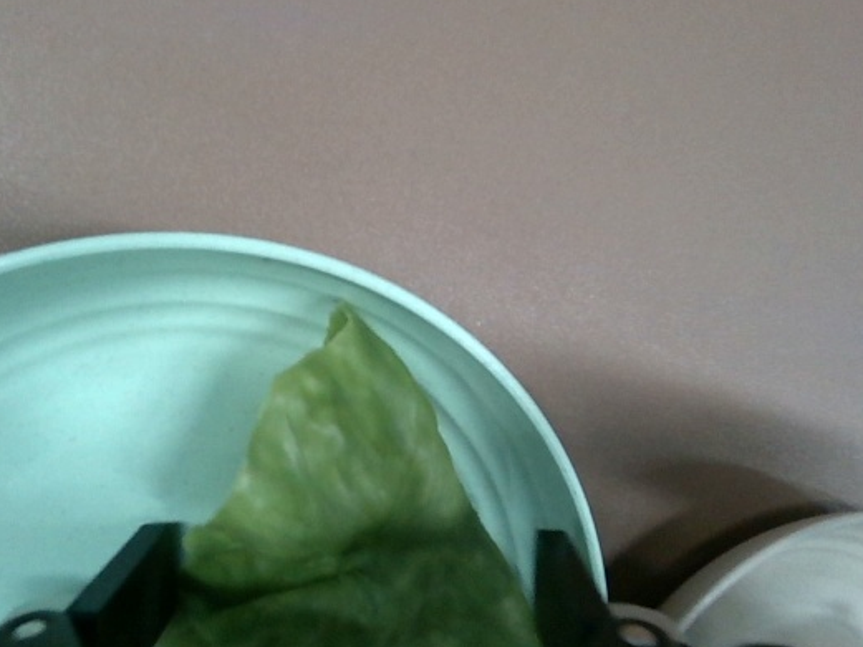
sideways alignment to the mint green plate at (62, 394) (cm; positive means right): -6.0
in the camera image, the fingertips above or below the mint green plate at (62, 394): below
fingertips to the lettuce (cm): 2.8
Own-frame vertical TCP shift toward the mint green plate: up
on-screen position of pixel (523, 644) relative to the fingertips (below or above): below
